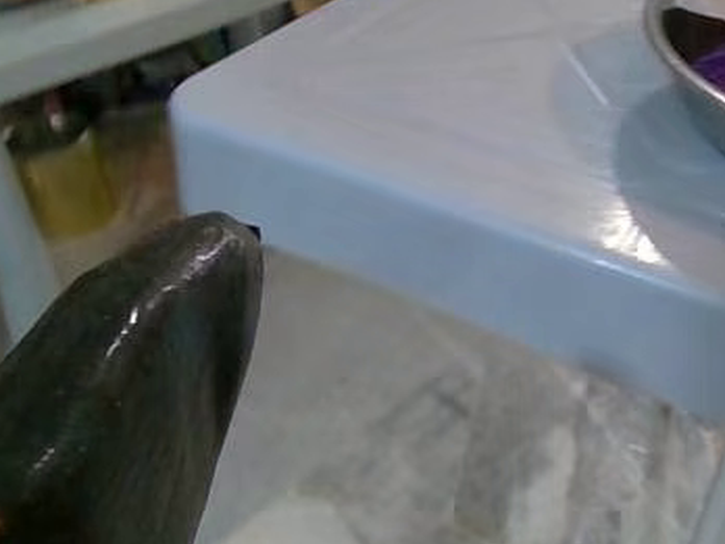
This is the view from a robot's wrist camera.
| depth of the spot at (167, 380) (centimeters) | 8 |
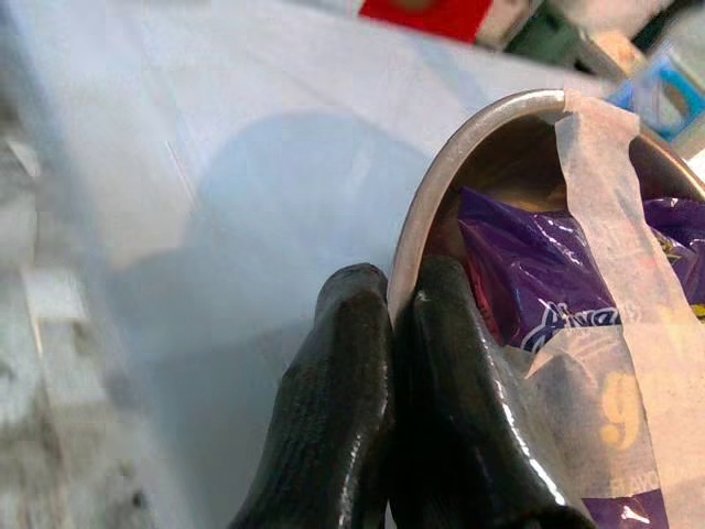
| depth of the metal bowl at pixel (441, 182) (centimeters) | 10 |
